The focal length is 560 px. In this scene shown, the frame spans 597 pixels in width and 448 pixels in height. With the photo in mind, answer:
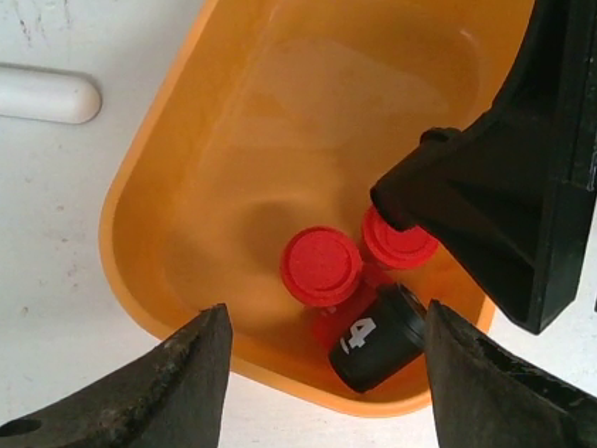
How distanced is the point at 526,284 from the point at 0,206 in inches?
9.90

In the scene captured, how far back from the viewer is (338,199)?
298 mm

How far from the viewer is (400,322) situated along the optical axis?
0.228 m

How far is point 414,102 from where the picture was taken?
31.6 cm

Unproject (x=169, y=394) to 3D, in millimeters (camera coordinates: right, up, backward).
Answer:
(-21, -28, -91)

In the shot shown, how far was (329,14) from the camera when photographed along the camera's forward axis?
1.070ft

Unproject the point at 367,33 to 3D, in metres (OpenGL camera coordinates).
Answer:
(0.040, 0.110, -0.325)

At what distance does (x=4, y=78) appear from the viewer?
0.286 m

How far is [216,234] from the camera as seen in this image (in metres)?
0.286

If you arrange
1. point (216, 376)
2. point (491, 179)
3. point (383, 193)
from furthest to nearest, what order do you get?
point (383, 193) > point (491, 179) > point (216, 376)

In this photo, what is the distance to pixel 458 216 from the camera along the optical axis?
0.184m

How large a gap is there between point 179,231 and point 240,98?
0.082m

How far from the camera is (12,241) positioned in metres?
0.278

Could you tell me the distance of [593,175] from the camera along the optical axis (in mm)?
122

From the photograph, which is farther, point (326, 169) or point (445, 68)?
point (445, 68)

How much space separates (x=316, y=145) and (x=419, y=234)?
3.24 inches

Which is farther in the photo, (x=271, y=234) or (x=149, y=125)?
(x=271, y=234)

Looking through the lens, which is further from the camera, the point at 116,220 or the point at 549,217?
the point at 116,220

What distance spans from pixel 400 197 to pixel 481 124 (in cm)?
5.6

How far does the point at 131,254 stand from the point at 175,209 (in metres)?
0.051

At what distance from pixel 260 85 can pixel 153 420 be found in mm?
252

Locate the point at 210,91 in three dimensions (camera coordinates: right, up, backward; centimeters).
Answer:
(-4.5, 6.8, -28.5)

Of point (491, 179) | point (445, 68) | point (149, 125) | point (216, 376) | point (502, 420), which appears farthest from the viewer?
point (445, 68)
